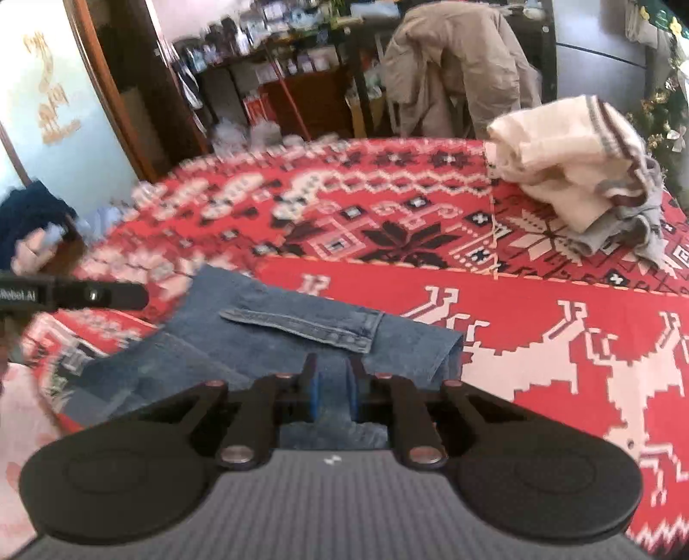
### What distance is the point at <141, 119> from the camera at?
Looks like 2.324m.

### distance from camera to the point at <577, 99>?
That's 0.221m.

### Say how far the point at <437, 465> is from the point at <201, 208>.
I'd say 0.497m.

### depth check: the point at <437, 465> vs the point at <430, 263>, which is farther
The point at <430, 263> is the farther one.

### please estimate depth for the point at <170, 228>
The depth is 0.448m.

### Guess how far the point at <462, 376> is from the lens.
Estimated at 0.195m.

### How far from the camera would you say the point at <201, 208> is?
I'd estimate 0.467m.

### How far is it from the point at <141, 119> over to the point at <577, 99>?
The distance is about 3.219m.

